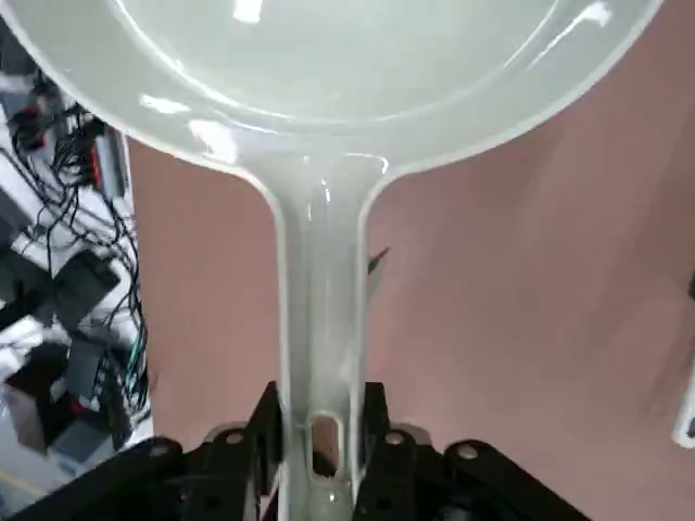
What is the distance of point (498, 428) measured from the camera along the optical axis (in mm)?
627

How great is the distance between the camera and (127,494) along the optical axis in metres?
0.091

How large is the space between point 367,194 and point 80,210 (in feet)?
2.210

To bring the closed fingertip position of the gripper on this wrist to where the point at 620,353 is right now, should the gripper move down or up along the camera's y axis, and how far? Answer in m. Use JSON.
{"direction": "down", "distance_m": 0.055}

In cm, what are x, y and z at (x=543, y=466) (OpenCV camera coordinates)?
(29.6, 30.5, 63.8)

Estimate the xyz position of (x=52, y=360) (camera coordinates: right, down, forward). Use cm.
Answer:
(-58.6, 18.7, 82.4)

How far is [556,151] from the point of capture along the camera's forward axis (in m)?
0.416

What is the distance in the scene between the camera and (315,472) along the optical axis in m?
0.144

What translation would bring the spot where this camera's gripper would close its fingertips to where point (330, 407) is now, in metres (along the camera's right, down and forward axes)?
(0.002, -0.003, -0.014)

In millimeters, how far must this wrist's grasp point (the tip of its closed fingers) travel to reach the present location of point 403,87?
122

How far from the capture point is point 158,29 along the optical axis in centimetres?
15.9

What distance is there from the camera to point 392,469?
3.62 inches

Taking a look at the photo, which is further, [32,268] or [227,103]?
[32,268]

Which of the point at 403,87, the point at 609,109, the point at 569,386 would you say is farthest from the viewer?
the point at 569,386

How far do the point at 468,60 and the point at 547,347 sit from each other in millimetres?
469

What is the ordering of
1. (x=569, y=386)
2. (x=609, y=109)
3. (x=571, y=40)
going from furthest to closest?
(x=569, y=386), (x=609, y=109), (x=571, y=40)

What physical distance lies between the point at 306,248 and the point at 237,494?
0.078 meters

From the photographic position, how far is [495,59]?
0.502 feet

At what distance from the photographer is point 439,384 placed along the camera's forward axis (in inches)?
24.41

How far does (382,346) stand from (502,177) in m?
0.295

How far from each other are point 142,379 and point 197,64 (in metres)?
0.817

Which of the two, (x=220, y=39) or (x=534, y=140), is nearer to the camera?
(x=220, y=39)

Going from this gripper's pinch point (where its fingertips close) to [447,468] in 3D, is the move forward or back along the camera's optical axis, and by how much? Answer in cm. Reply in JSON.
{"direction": "back", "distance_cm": 5.4}

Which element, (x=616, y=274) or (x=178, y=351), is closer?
(x=616, y=274)

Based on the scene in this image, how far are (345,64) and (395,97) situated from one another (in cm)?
2.3

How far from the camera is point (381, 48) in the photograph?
0.158 metres

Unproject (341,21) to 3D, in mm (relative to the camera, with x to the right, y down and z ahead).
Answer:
(-3, -92, 157)
